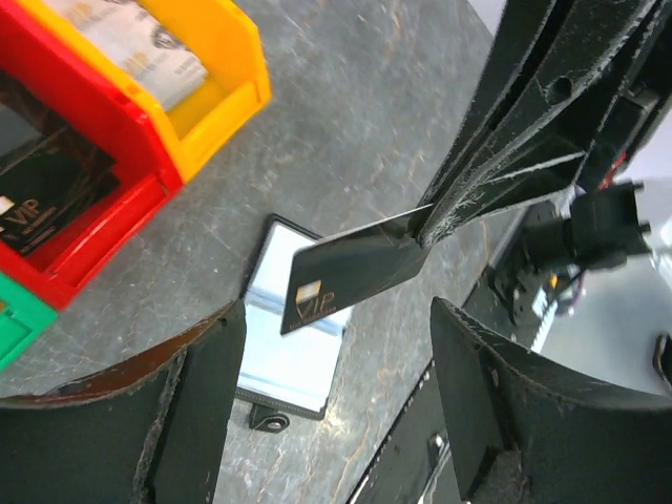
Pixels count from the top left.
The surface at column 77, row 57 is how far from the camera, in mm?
Approximately 245 millimetres
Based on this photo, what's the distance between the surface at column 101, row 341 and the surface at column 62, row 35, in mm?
Approximately 197 millimetres
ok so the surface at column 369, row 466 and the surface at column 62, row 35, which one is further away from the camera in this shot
The surface at column 369, row 466
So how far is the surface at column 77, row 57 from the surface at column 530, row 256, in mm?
Approximately 507 millimetres
